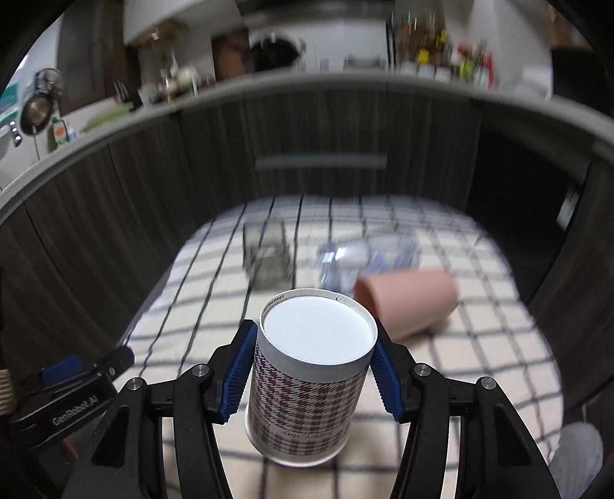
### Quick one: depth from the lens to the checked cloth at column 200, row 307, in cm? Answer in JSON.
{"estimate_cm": 29.4}

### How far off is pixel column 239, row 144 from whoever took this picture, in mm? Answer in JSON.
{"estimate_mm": 940}

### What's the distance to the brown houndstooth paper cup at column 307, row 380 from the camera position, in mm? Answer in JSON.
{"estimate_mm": 76}

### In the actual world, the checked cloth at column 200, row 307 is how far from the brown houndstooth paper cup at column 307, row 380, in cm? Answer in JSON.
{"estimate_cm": 26.5}

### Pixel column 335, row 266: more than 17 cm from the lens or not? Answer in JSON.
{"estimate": true}

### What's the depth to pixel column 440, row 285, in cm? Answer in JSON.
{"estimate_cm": 21.7}

